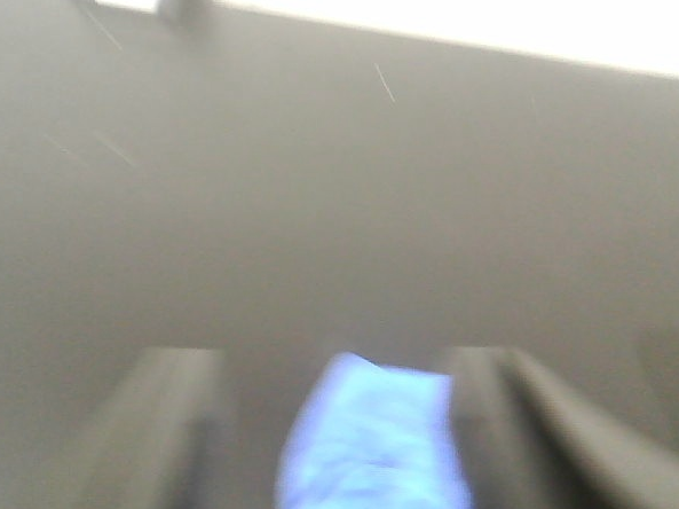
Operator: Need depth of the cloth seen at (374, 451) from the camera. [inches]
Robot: 14.4 in.
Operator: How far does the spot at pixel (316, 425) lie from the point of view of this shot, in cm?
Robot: 38.5 cm.
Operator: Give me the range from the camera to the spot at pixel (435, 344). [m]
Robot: 0.431 m.
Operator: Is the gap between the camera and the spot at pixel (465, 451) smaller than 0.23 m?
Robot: Yes.
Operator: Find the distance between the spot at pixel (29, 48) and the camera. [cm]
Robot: 70.3 cm.
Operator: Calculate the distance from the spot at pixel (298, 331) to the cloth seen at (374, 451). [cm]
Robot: 11.1 cm.
